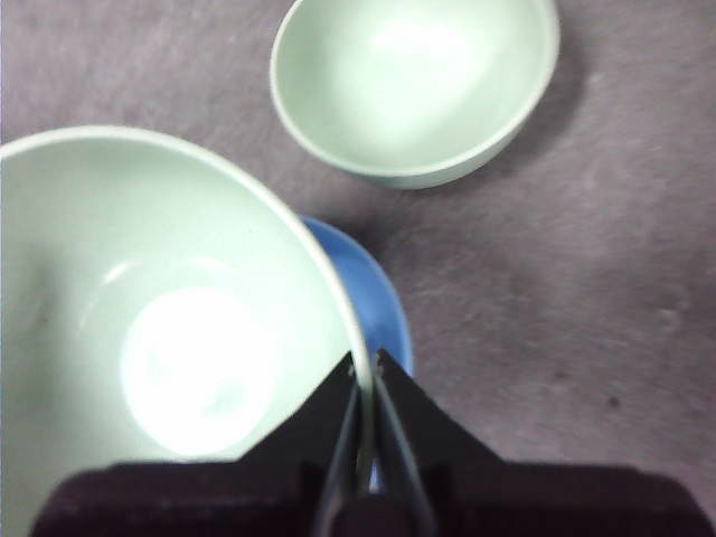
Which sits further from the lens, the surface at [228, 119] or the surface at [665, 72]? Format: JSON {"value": "surface at [228, 119]"}
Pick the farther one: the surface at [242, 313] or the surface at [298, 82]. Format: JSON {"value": "surface at [298, 82]"}
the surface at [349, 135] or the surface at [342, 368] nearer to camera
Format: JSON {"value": "surface at [342, 368]"}
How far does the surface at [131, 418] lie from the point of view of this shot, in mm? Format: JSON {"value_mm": 170}
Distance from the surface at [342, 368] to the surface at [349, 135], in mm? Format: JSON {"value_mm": 191}
